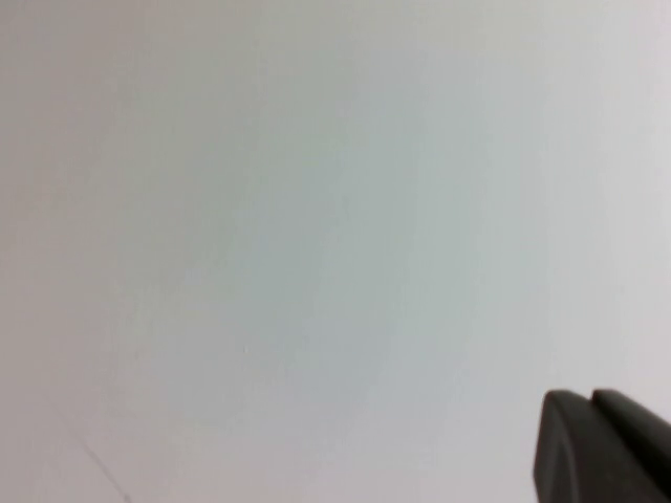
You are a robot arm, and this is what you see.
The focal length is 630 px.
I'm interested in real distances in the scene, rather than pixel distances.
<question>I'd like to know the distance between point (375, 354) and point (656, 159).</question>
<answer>Looks like 22.1 cm.</answer>
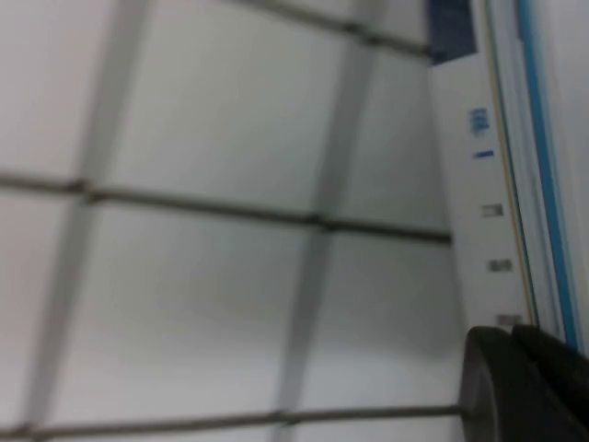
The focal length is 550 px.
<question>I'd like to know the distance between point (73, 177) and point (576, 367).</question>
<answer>Looks like 10.1 cm.</answer>
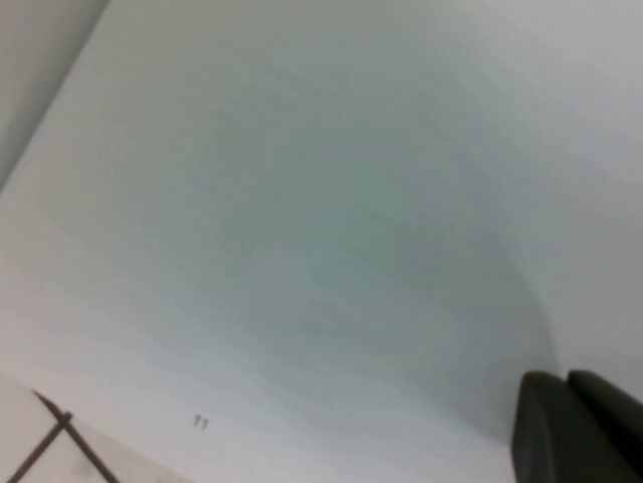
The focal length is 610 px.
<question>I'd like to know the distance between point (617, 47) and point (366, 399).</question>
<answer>Looks like 10.0 cm.</answer>
